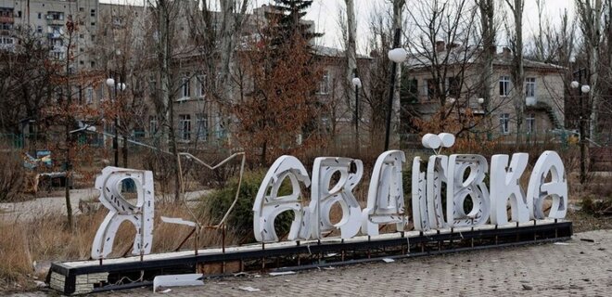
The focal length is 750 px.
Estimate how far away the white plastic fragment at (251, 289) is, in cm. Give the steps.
Endpoints: (239, 289), (260, 289)
Physical span ~ 25.4 cm
Span in pixels = 260 - 239 = 21 px
Distance from the camera = focal length * physical span / span in pixels = 750 * 25.4 / 21 = 907.1 cm
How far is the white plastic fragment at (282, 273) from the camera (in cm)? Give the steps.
Endpoints: (268, 274), (296, 272)
Physical span ~ 38.0 cm
Span in pixels = sqrt((296 - 268)**2 + (274 - 272)**2) = 28 px
Distance from the camera = focal length * physical span / span in pixels = 750 * 38.0 / 28 = 1017.9 cm
